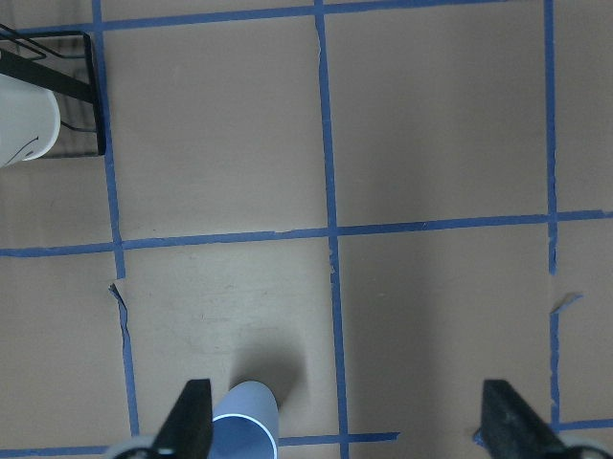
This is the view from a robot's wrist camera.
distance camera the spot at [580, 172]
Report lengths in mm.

Somewhere near 482 millimeters.

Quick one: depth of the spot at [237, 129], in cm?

It's roughly 48.7 centimeters from the lens.

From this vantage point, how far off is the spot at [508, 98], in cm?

Somewhere near 47.8 centimeters.

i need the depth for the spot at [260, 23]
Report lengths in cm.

It's roughly 47.8 centimeters from the lens.

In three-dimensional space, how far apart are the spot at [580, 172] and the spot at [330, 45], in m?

Close to 0.305 meters.

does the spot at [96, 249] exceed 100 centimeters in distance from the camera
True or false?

false

